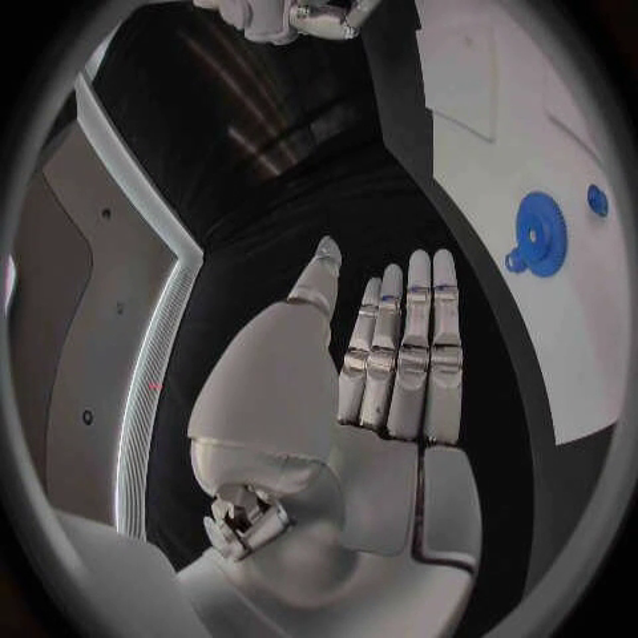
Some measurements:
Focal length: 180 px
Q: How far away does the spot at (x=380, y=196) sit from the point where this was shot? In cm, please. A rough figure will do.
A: Close to 89 cm.
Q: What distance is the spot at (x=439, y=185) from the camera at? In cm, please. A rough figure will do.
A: The camera is 26 cm from the spot at (x=439, y=185).
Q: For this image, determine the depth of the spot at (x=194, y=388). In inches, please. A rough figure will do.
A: Looks like 34 in.
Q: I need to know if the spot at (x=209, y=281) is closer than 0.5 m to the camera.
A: No
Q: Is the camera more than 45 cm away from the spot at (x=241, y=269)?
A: Yes
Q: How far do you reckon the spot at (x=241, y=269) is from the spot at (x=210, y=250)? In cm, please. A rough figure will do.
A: They're about 59 cm apart.
